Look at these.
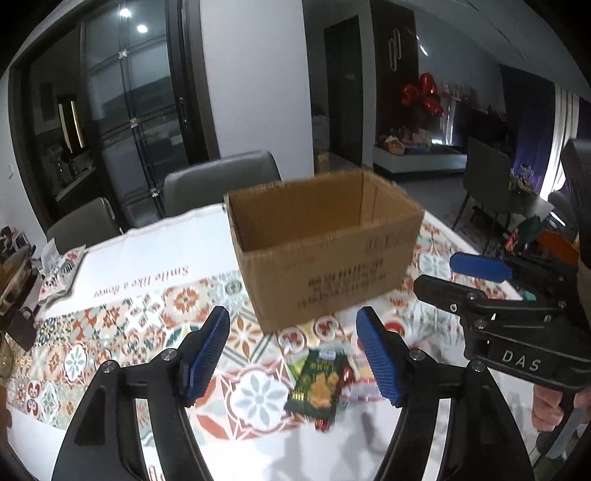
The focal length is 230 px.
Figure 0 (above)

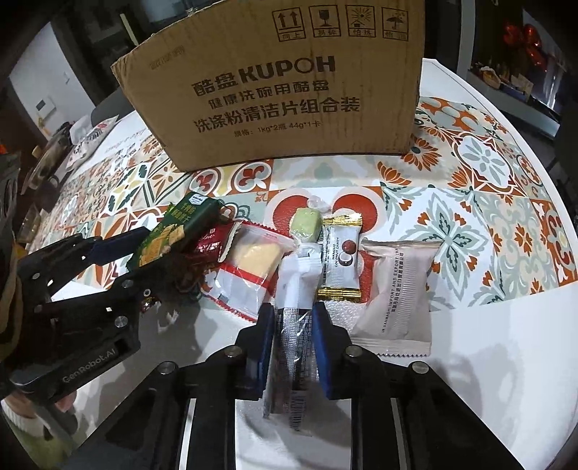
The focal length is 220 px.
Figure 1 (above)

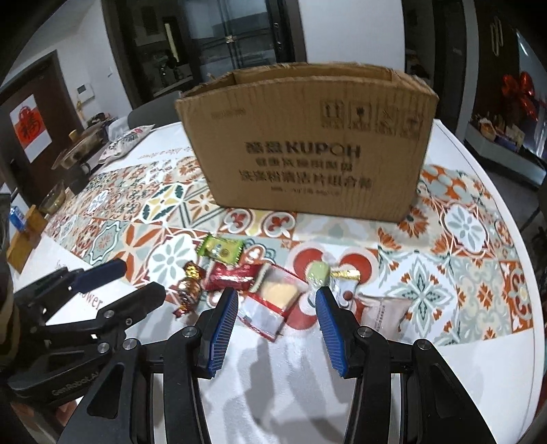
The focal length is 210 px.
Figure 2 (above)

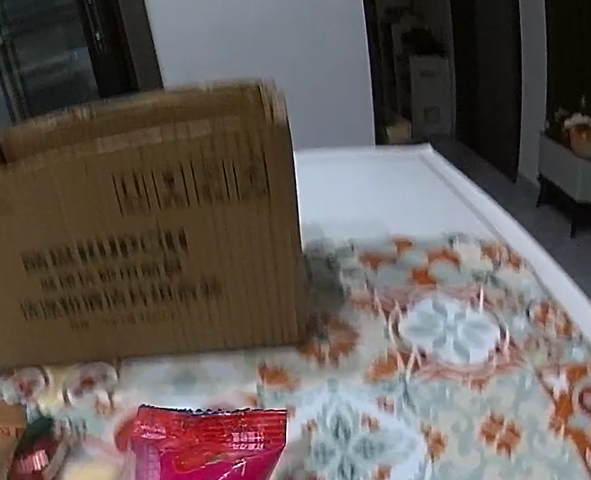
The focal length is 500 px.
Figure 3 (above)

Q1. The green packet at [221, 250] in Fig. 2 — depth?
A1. 21.4 centimeters

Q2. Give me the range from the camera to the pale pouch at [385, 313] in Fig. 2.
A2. 13.2 centimeters

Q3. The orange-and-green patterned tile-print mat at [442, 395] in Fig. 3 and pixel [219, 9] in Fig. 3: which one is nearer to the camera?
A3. The orange-and-green patterned tile-print mat at [442, 395] in Fig. 3

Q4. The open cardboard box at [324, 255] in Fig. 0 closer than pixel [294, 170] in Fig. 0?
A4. Yes

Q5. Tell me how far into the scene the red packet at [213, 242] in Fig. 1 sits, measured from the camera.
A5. 14.4 centimeters

